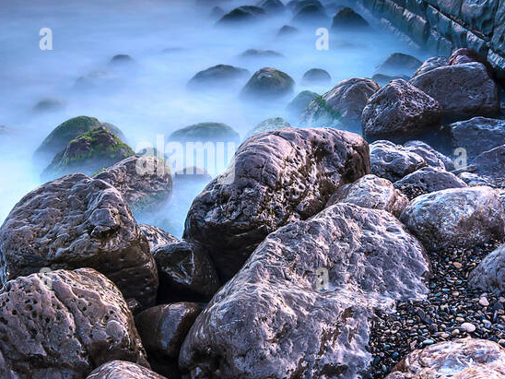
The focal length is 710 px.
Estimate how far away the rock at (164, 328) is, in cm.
335.7
